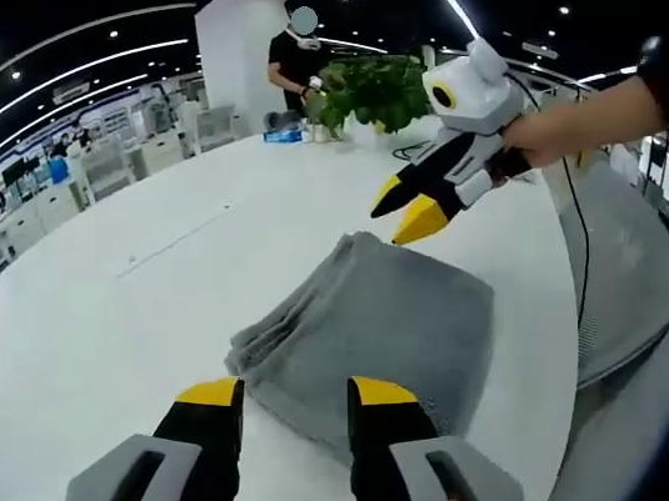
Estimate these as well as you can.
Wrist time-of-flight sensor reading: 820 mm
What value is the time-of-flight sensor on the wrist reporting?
820 mm
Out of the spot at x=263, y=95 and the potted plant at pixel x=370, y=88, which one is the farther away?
spot at x=263, y=95
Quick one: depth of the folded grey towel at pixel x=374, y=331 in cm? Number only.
18.9
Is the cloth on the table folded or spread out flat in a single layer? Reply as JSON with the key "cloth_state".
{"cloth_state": "folded"}
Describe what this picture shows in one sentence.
A gripper's yellow-tipped jaws point at a cloth on a white table, while a hand holds a second yellow-tipped gripper above it and a person stands near a leafy green plant in the background.
